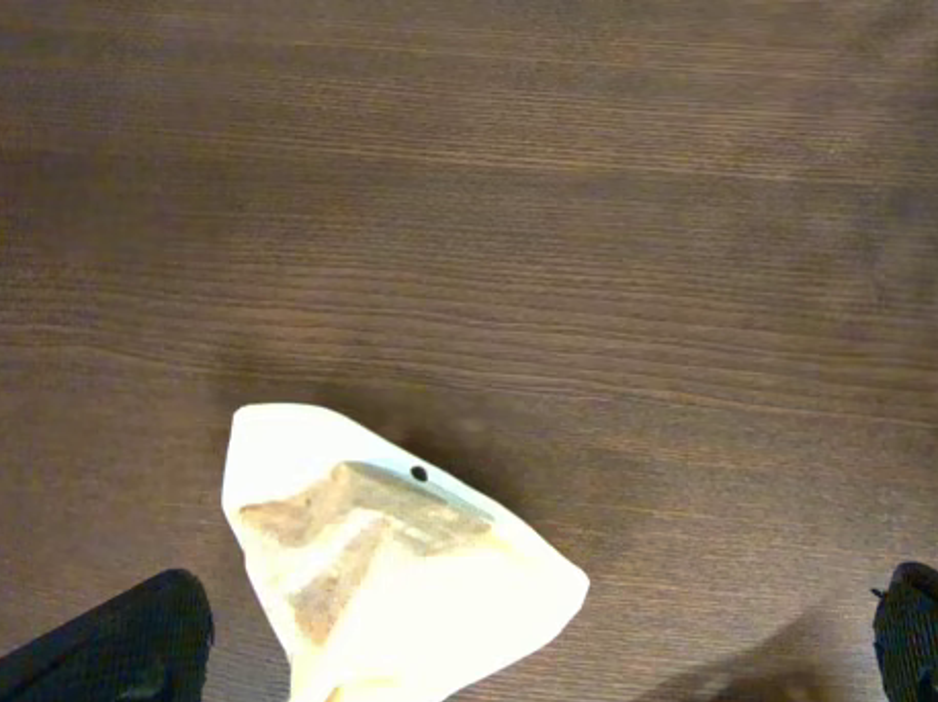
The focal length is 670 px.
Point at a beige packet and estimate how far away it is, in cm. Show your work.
Location: (414, 586)
Endpoints: (252, 581), (525, 525)
Span in pixels = √((525 - 252)² + (581 - 525)²) = 279 px
Actual span ≈ 10.5 cm
Depth = focal length · actual span / span in pixels = 670 · 10.5 / 279 = 25.2 cm
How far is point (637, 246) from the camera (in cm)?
29.8
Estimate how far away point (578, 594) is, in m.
0.240
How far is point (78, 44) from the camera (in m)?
0.347
